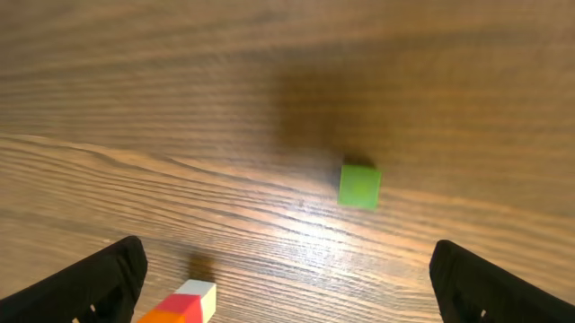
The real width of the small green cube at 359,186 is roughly 3 centimetres.
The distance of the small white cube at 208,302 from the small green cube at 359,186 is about 15 centimetres.
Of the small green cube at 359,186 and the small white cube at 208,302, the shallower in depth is the small green cube.
